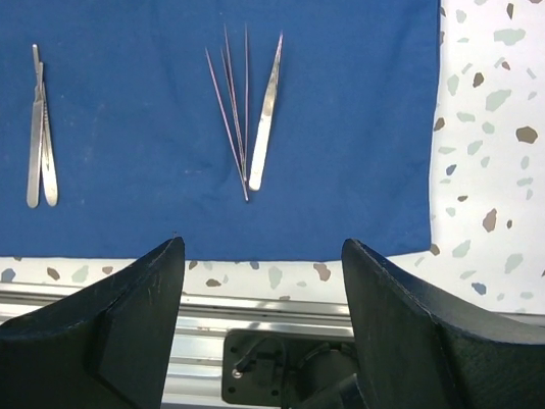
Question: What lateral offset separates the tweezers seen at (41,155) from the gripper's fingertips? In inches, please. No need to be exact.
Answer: Lining my fingers up with the tweezers seen at (41,155) takes a sideways move of 8 in to the left.

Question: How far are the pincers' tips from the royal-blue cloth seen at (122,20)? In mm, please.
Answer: Right now, the royal-blue cloth seen at (122,20) is 271 mm from the gripper tips.

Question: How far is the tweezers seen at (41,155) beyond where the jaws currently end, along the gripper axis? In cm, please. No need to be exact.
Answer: Along the tool axis, the tweezers seen at (41,155) sits beyond the tool tip by 17 cm.

